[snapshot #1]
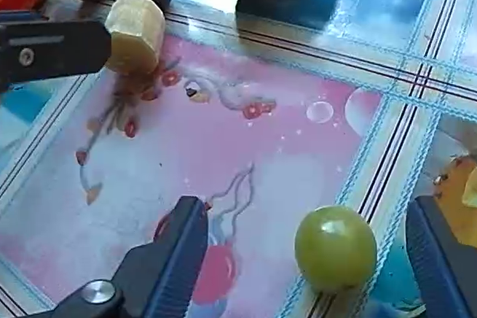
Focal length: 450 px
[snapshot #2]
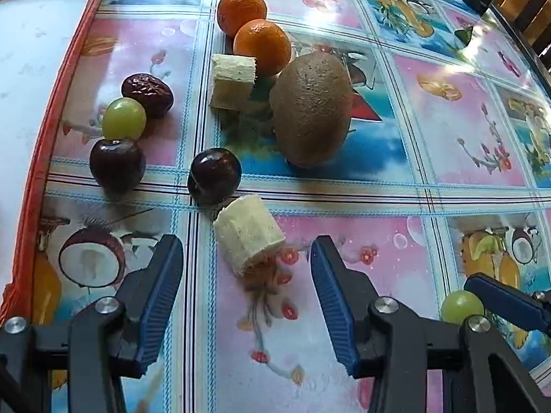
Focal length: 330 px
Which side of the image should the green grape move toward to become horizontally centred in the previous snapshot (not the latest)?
left
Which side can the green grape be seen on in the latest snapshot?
left
